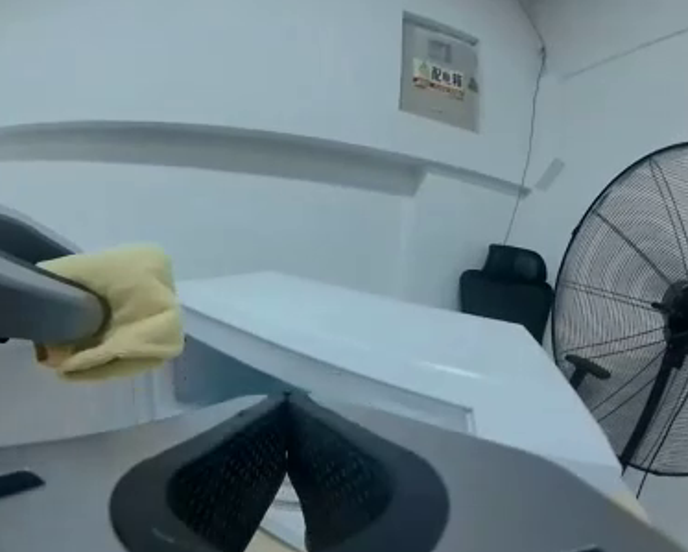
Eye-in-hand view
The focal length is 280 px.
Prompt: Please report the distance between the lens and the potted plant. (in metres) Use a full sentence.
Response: There isn't a potted plant in this view.

Prompt: Please tell me the depth of pixel (x=358, y=218) as seen from the camera. (in metres) Use a full sentence.
Response: The range from the camera to pixel (x=358, y=218) is 1.33 m.

Prompt: Work out how far pixel (x=242, y=152) is from the camera's viewpoint. (in metres) Use a full sentence.
Response: Looking through the camera, pixel (x=242, y=152) is about 1.10 m away.

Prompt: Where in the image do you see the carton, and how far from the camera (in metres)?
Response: I don't see any carton in this image.

Prompt: Give the pixel coordinates of the cloth.
Response: (x=118, y=303)

